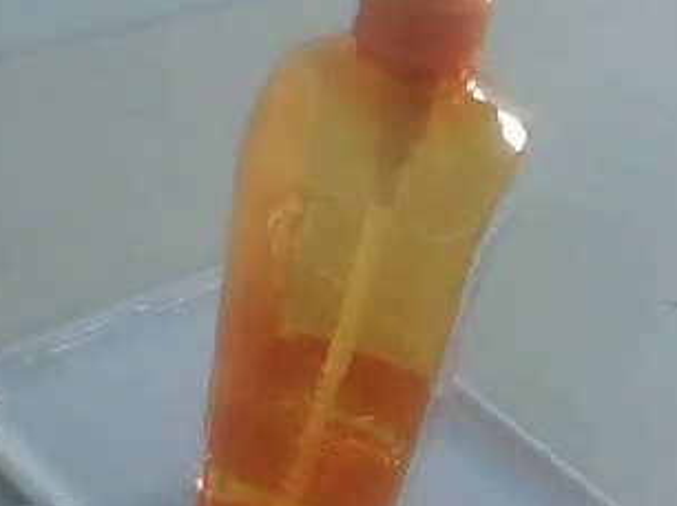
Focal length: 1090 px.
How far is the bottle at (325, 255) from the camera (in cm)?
32.1
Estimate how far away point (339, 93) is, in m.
0.293
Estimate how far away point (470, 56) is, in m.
0.297
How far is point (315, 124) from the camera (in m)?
0.295
